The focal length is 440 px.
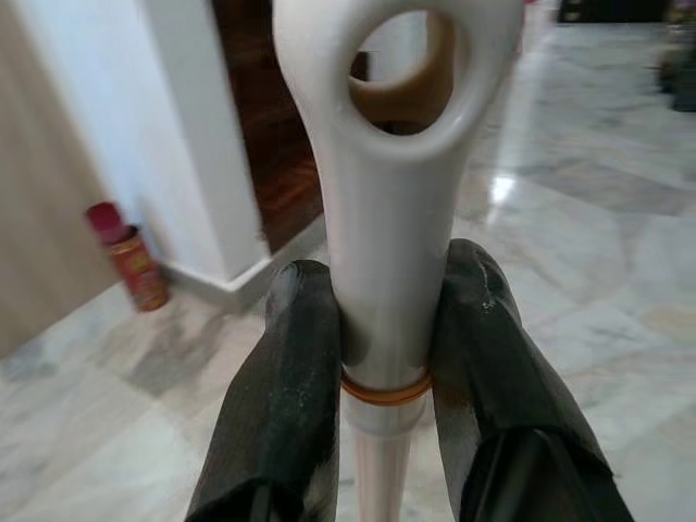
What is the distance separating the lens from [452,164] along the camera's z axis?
0.063 meters

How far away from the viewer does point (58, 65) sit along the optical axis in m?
0.988

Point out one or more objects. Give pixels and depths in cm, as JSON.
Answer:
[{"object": "broom handle", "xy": [392, 216], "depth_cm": 6.5}]

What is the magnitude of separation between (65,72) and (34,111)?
12.9cm

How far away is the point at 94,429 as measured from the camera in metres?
0.941

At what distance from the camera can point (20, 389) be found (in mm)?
1042

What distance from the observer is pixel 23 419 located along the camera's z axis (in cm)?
97.6

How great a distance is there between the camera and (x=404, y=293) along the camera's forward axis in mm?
75

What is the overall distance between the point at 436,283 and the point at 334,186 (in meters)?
0.026

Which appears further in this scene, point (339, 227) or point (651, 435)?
point (651, 435)

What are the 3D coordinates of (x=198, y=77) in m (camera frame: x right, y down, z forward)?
(-0.304, -0.360, 0.876)

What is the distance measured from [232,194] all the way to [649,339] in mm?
1010

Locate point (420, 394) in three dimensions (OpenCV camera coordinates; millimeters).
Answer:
(15, 30, 98)

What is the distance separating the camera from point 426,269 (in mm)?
73

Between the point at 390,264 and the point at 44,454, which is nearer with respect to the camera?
the point at 390,264

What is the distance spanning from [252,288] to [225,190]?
0.952ft

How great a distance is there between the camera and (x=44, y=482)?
0.862 m

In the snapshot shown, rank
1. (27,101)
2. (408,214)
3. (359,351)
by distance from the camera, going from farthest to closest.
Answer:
1. (27,101)
2. (359,351)
3. (408,214)
